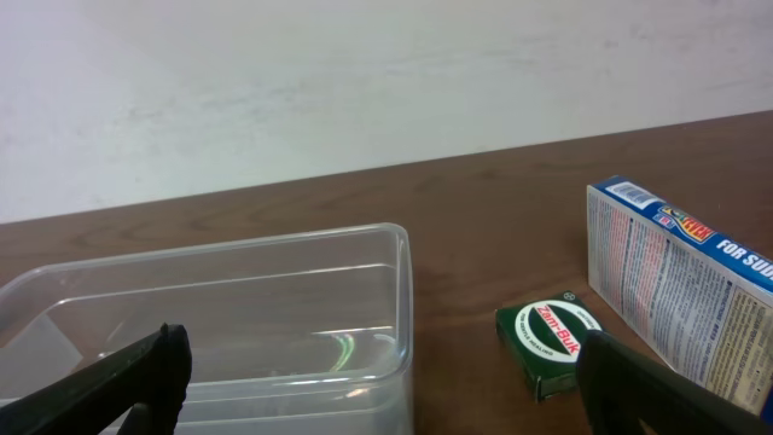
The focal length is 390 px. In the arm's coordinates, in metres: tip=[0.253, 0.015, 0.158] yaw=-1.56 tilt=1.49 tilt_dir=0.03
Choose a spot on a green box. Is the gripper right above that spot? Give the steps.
Green box: at (544, 326)
Going straight down, the gripper lands: below the picture
Error right in the picture ≈ 0.082 m
Error up in the picture ≈ 0.134 m
Picture right, in the arm's axes = (cos(yaw), sin(yaw)) = (cos(-1.56), sin(-1.56)) = (0.011, -1.000)
Picture up, in the arm's axes = (-sin(yaw), cos(yaw)) = (1.000, 0.011)
Move = error right × picture right + error up × picture up = 0.082 × (0.011, -1.000) + 0.134 × (1.000, 0.011) = (0.135, -0.081) m
Goal = tip + move = (0.253, 0.015) + (0.135, -0.081) = (0.388, -0.066) m
Length of the move = √(0.135² + (-0.081)²) = 0.157 m
Lined up (within 0.02 m)? 0.157 ≥ 0.02, so no
